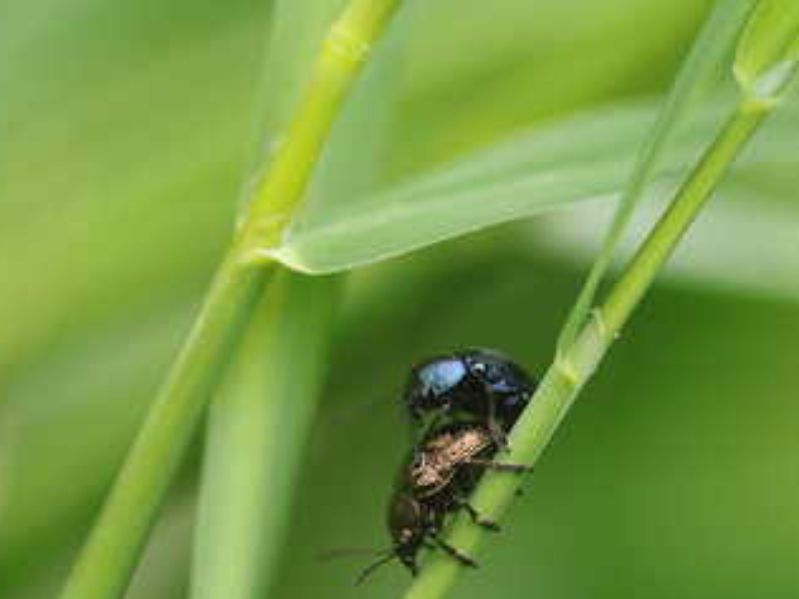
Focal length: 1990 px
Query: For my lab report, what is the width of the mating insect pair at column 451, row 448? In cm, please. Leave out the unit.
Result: 0.6
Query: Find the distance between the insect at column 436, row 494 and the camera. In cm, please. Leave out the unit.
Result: 7.7
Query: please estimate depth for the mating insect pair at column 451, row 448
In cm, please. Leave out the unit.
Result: 7.7
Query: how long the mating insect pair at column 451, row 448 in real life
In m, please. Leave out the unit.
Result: 0.011
